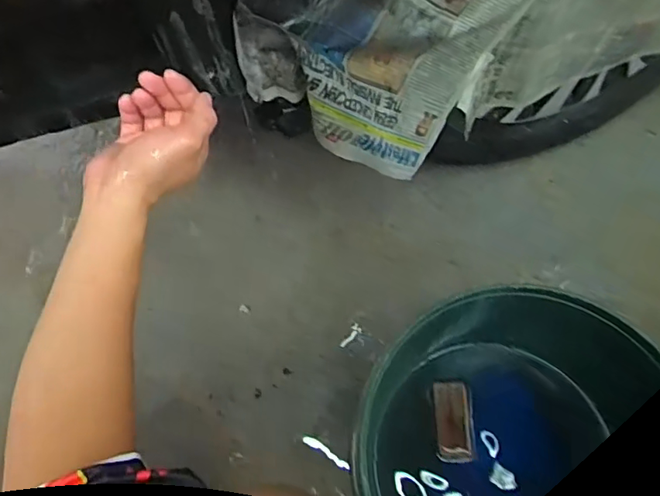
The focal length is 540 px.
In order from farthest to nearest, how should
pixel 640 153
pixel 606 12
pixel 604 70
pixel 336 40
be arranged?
pixel 640 153, pixel 604 70, pixel 606 12, pixel 336 40

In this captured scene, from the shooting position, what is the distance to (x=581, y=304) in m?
0.63

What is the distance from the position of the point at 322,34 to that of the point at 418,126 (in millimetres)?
191

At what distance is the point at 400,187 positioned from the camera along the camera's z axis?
85.9 cm

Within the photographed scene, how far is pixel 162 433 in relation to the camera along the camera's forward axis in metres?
0.78

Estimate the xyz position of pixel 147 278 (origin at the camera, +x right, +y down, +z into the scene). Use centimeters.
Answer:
(-29.3, 4.9, 86.4)

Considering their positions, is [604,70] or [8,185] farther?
[8,185]

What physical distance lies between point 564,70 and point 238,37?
0.46 metres

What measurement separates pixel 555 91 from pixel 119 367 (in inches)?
27.34

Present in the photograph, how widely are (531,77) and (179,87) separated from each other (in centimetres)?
47.1

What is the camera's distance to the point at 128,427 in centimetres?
43.3

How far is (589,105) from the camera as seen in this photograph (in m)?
0.83

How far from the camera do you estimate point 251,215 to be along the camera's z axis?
89.4cm

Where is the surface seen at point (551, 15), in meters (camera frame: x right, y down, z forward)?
(0.253, -0.266, 0.612)

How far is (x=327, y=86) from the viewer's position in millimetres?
532

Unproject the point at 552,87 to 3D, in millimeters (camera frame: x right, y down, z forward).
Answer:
(313, -225, 755)

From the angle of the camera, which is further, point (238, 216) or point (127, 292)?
point (238, 216)

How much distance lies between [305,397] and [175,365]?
0.21m

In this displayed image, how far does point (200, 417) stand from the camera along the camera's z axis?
0.77m

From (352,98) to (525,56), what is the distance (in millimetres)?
253

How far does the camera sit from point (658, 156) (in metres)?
0.85

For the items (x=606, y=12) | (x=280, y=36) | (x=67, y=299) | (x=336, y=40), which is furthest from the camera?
(x=606, y=12)

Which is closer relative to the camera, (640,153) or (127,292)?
(127,292)
